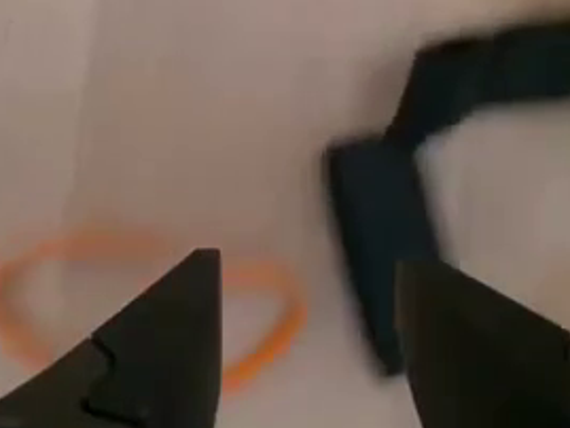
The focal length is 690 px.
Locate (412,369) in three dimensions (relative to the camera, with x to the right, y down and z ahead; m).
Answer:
(0.018, 0.022, 0.102)

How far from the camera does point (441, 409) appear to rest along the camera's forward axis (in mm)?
90

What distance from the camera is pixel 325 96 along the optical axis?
161 mm

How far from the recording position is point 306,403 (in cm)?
17.4

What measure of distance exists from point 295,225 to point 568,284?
7.5 centimetres

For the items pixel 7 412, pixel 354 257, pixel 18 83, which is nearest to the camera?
pixel 7 412

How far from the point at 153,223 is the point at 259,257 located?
0.086 ft

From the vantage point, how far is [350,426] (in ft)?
0.584

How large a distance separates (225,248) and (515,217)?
74 millimetres

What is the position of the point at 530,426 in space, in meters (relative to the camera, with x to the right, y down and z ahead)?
(0.024, 0.020, 0.069)

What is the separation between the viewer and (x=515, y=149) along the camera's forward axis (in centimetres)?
17.3

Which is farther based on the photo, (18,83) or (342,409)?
(342,409)

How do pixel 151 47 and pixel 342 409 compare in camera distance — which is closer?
pixel 151 47

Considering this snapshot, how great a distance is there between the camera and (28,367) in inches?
6.22

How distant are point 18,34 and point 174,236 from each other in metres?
0.056

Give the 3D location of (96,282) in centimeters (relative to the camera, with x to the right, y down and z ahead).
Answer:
(-4.3, 1.6, 15.8)

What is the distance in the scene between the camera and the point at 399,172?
6.43 inches

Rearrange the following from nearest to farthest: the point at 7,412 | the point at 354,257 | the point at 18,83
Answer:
the point at 7,412 < the point at 18,83 < the point at 354,257

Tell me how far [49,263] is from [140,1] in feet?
0.205

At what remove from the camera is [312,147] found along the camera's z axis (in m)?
0.162

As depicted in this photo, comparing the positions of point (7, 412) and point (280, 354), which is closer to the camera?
point (7, 412)

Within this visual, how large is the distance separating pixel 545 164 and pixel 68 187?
116 millimetres

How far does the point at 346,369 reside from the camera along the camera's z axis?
0.175 meters
